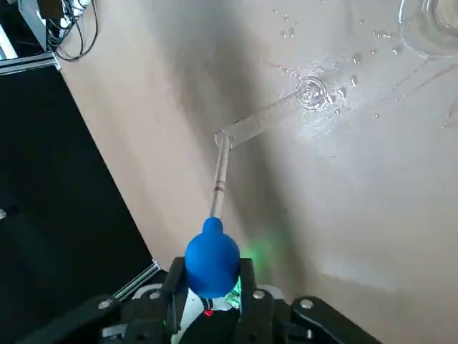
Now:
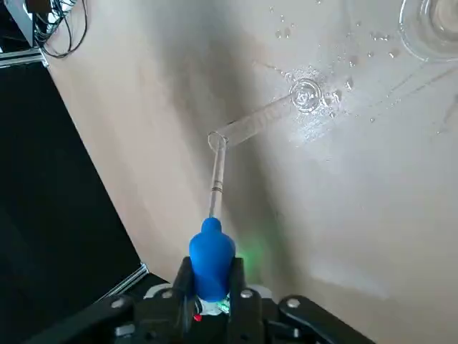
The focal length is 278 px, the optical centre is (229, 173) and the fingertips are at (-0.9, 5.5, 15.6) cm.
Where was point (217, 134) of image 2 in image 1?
[223, 133]
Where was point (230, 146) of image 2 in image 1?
[235, 145]
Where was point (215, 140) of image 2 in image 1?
[219, 139]
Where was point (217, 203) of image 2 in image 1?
[219, 203]
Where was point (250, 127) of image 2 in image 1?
[255, 125]
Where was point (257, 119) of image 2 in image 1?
[263, 117]
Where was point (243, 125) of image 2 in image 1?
[248, 124]
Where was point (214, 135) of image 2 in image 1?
[220, 134]
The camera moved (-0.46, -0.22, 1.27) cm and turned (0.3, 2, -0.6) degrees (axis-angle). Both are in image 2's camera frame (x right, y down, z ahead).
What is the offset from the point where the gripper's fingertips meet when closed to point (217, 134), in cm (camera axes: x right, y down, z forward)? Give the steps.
Same point in image 1: (223, 133)
Lens distortion: small
With the camera's turn undone = (223, 133) rotated by (-0.3, -2, 0.6) degrees = (214, 134)
Parallax in x = 214 − 217 = -3 px, too small to triangulate
Estimated depth ≈ 34.5 cm
Right of the camera = (x − centre x) × depth ÷ focal length = (217 − 229) × 34.5 ÷ 278 = -1.5 cm
Down from the camera = (y − centre y) × depth ÷ focal length = (134 − 173) × 34.5 ÷ 278 = -4.8 cm
Offset = (right, down, depth) − fingertips = (-1.5, -4.8, 34.5) − (-0.9, 5.5, 15.6) = (-0.6, -10.3, 18.9) cm
Between the fingers? no
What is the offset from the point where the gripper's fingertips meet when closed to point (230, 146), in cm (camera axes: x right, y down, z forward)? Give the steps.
Same point in image 1: (235, 145)
Lens distortion: small
With the camera's turn undone = (235, 145) rotated by (-0.3, -2, 0.6) degrees = (226, 146)
Parallax in x = 226 − 230 = -4 px, too small to triangulate
Estimated depth ≈ 34.6 cm
Right of the camera = (x − centre x) × depth ÷ focal length = (230 − 229) × 34.6 ÷ 278 = 0.1 cm
Down from the camera = (y − centre y) × depth ÷ focal length = (146 − 173) × 34.6 ÷ 278 = -3.4 cm
Offset = (right, down, depth) − fingertips = (0.1, -3.4, 34.6) − (-0.9, 5.5, 15.6) = (1.0, -8.9, 19.0) cm
Between the fingers? no
